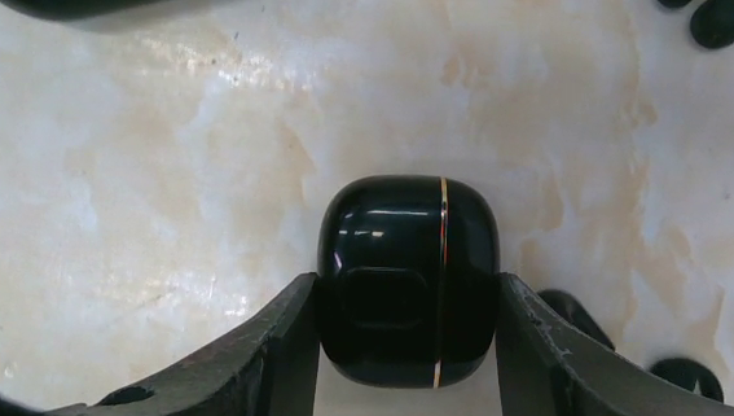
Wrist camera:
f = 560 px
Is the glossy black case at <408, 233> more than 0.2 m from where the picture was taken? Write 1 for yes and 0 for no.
0
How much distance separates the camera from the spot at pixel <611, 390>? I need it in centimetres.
7.3
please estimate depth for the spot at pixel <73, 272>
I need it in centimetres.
15.6
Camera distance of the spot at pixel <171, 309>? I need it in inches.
6.2
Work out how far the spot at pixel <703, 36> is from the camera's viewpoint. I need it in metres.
0.132
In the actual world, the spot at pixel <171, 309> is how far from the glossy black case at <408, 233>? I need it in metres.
0.071
